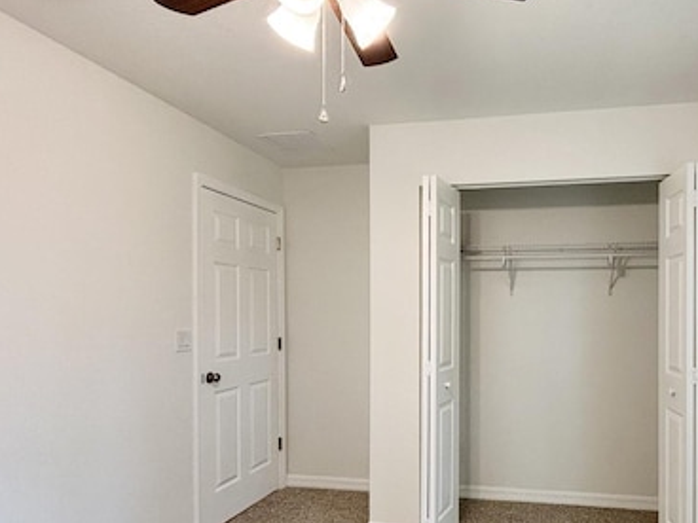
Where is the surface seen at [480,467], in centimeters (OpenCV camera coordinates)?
(93, 145, 355)

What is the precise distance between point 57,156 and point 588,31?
7.26ft

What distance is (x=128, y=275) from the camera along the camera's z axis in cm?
284

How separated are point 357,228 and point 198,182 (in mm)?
1159

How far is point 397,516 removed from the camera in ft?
9.87

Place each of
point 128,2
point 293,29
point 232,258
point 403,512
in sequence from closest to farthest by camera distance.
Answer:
1. point 293,29
2. point 128,2
3. point 403,512
4. point 232,258

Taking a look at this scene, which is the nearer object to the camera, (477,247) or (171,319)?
(171,319)

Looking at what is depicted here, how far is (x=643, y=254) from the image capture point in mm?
3218

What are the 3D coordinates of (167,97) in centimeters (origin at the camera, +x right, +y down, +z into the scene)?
(-89, -82, 308)

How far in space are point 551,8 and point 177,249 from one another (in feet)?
7.31

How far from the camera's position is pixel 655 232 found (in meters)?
3.26

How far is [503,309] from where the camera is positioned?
11.7 feet

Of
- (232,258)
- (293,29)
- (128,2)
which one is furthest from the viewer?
(232,258)

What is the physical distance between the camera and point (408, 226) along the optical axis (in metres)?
3.11

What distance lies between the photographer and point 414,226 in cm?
310

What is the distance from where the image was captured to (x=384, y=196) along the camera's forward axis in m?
3.19

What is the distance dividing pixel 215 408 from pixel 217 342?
0.40m

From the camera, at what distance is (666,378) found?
2508 millimetres

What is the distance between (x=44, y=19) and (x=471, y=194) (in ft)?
7.95

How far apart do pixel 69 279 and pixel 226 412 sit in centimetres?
134

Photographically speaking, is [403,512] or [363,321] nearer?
[403,512]

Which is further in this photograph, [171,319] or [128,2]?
[171,319]

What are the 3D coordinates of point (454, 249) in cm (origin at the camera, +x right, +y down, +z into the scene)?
(62, -6, 304)
